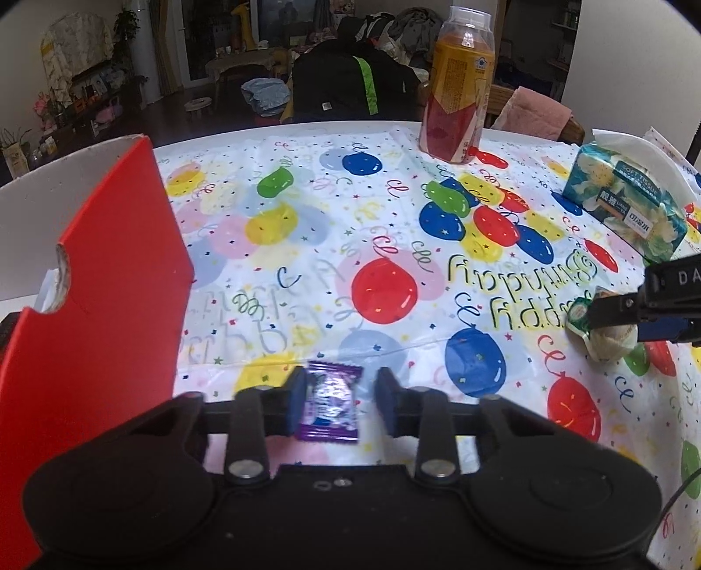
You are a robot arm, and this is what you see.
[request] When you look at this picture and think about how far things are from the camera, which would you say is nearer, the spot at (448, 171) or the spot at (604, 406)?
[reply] the spot at (604, 406)
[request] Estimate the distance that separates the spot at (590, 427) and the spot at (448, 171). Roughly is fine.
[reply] 28 centimetres
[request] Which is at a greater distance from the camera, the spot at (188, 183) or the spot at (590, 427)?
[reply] the spot at (188, 183)
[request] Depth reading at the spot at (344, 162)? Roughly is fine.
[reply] 32 centimetres
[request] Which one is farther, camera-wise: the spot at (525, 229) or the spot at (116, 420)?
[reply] the spot at (525, 229)
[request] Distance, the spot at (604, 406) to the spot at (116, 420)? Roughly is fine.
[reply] 26 centimetres
